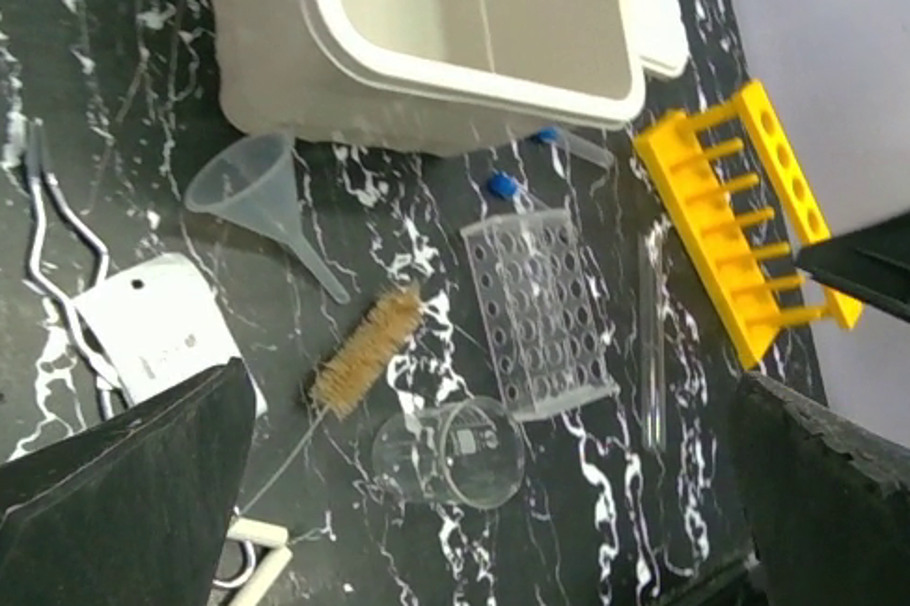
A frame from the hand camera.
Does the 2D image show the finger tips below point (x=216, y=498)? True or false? False.
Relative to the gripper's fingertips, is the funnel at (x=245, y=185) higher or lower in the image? Higher.
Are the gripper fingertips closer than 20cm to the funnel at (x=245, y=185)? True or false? False.
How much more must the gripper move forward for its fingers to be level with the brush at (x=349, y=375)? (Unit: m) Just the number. 0.156
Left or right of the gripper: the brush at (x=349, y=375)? left
